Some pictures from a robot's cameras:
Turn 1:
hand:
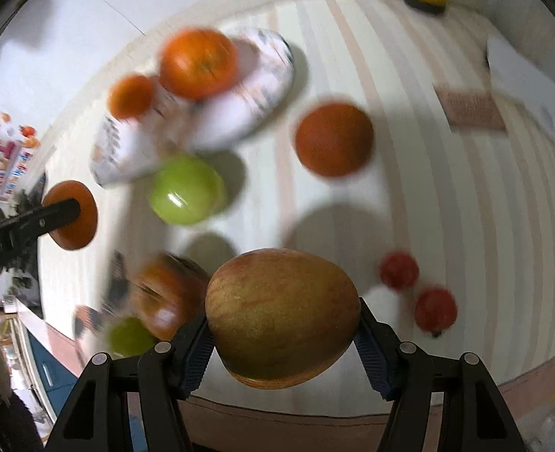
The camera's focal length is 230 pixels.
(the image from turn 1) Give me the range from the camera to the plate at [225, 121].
Approximately 7.4 inches.
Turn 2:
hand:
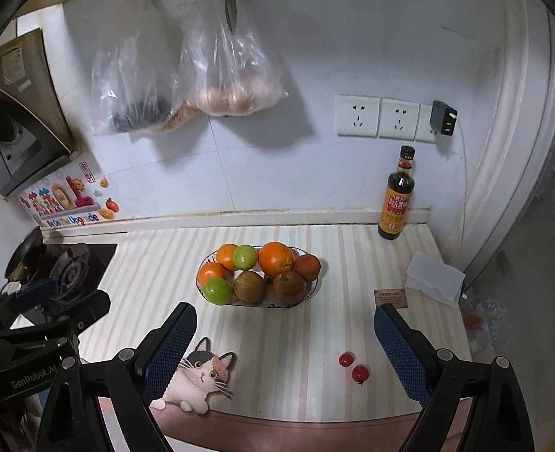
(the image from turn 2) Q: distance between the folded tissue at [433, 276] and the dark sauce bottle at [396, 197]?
Approximately 7.7 inches.
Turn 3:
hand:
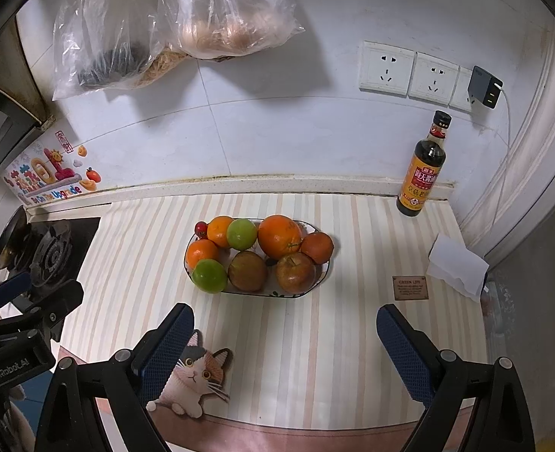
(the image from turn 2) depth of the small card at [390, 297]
Approximately 17.1 inches.
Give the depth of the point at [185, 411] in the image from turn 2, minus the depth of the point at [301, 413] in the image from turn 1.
6.5 inches.
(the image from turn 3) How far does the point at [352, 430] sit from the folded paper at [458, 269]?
Approximately 13.7 inches.
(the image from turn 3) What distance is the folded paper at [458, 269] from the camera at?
Approximately 13.6 inches.
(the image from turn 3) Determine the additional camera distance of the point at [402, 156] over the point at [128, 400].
Approximately 14.8 inches.
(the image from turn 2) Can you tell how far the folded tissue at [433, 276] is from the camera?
Approximately 16.7 inches.
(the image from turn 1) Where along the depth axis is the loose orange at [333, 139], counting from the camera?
Approximately 4.8 inches.
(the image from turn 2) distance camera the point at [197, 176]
Approximately 21.4 inches.
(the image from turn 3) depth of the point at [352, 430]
Approximately 9.4 inches.
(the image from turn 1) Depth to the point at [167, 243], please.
Approximately 7.8 inches.
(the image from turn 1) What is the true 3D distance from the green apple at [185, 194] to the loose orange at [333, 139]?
Approximately 3.9 inches.
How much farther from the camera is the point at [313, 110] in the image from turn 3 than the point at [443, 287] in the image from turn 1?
9.4 inches.
